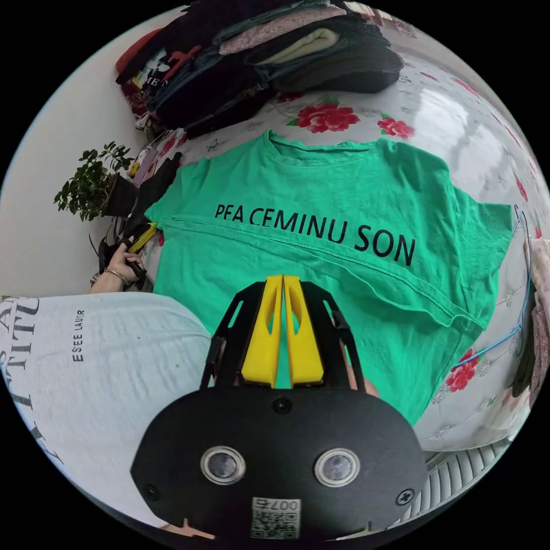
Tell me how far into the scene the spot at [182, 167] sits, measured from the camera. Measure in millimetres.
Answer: 407 millimetres.
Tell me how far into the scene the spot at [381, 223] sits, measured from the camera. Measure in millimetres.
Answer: 198 millimetres.
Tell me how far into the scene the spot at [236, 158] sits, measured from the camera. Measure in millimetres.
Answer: 308 millimetres.
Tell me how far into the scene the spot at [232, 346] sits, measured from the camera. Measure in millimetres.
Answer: 70 millimetres.
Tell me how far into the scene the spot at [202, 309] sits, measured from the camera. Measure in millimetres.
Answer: 305 millimetres.
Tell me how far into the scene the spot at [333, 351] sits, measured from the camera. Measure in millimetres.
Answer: 65 millimetres.
